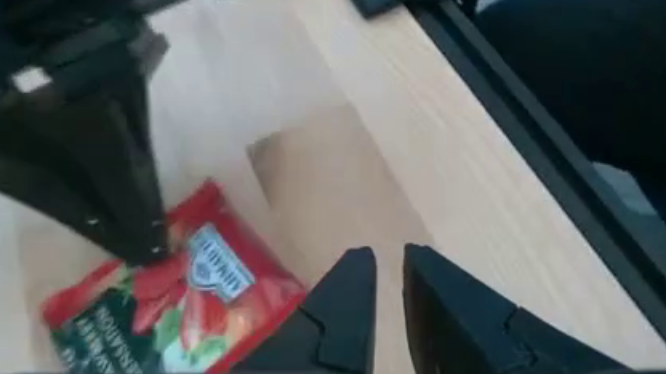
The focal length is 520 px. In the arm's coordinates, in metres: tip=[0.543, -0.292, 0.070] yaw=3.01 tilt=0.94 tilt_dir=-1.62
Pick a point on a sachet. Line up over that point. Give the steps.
Sachet: at (180, 307)
Where the gripper would land: (391, 342)
Gap right in the image ≈ -0.072 m
Gap up in the image ≈ 0.014 m
Image right, in the arm's axes = (cos(yaw), sin(yaw)) = (cos(3.01), sin(3.01)) = (-0.991, 0.131)
Image up, in the arm's axes = (-sin(yaw), cos(yaw)) = (-0.131, -0.991)
Move = gap right × image right + gap up × image up = -0.072 × (-0.991, 0.131) + 0.014 × (-0.131, -0.991) = (0.070, -0.023) m
New position = tip + move = (0.543, -0.292) + (0.070, -0.023) = (0.613, -0.315) m
Length of the move = √(0.070² + (-0.023)²) = 0.074 m
Lined up to begin with (within 0.02 m)? 0.074 ≥ 0.02, so no
